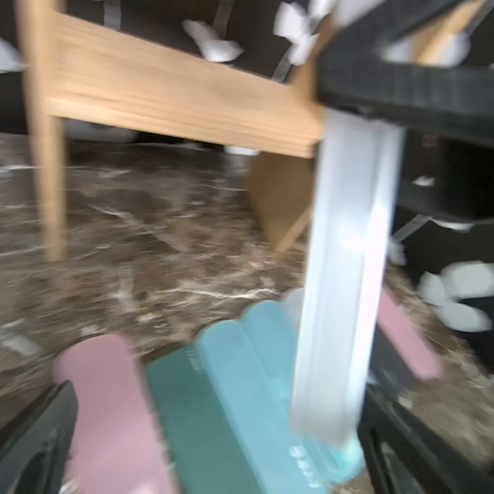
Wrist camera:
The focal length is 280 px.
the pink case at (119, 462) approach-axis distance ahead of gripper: 9 centimeters
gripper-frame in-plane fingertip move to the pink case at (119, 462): left by 10 centimeters / down by 22 centimeters
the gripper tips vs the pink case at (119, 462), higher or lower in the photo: higher
